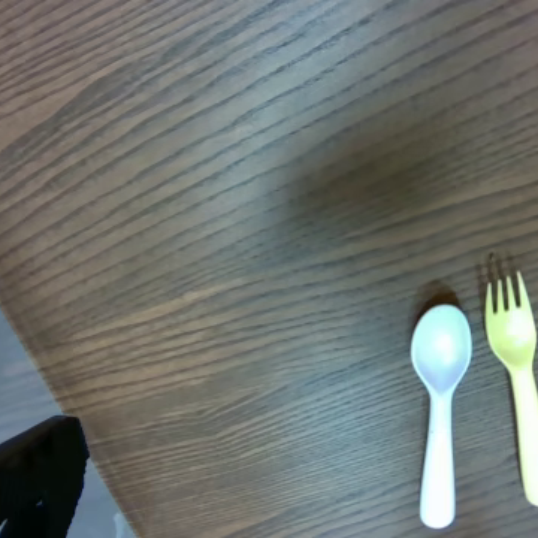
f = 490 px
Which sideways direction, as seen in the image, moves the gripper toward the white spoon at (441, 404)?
Right.
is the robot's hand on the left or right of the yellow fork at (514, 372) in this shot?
Left.
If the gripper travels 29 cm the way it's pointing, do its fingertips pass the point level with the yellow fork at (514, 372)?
Yes.
